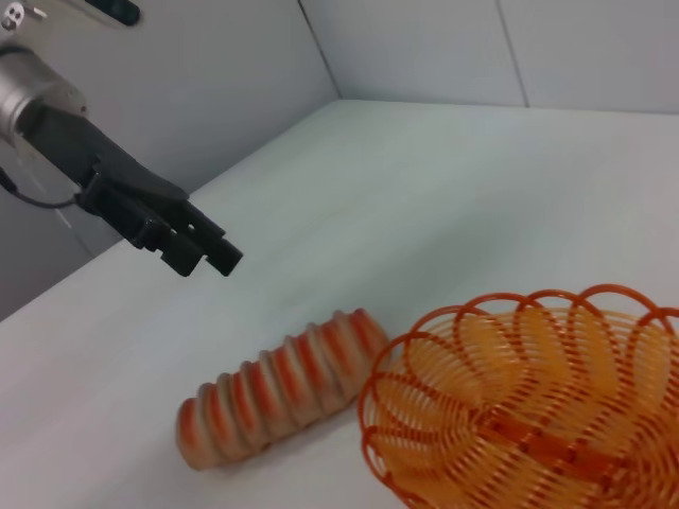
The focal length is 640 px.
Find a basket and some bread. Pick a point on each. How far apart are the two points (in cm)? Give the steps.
Basket: at (530, 398), depth ≈ 32.9 cm
Bread: at (278, 387), depth ≈ 38.3 cm
Offset across the image ≈ 13.4 cm
Depth offset = 38.3 - 32.9 = 5.4 cm
Straight-line distance = √(offset across the image² + depth offset²) = √(13.4² + 5.4²) = 14.4 cm
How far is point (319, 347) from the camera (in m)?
0.394
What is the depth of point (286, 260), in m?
0.593
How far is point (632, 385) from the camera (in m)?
0.306
